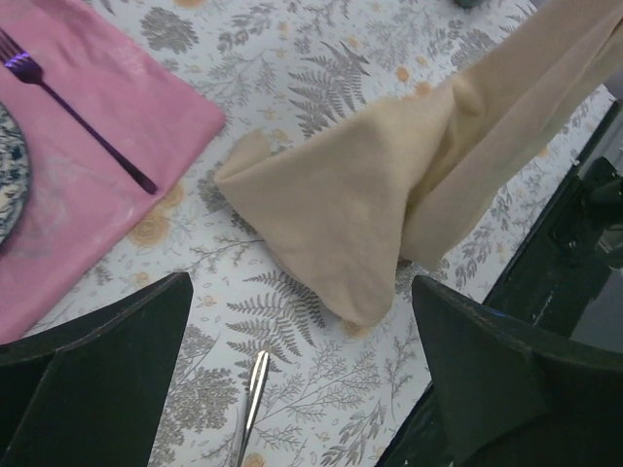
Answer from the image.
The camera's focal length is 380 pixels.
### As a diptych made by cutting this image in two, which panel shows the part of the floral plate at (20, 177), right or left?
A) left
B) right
A)

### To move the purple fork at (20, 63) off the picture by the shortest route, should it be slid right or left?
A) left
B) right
A)

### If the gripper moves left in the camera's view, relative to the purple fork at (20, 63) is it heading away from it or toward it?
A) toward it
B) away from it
A)

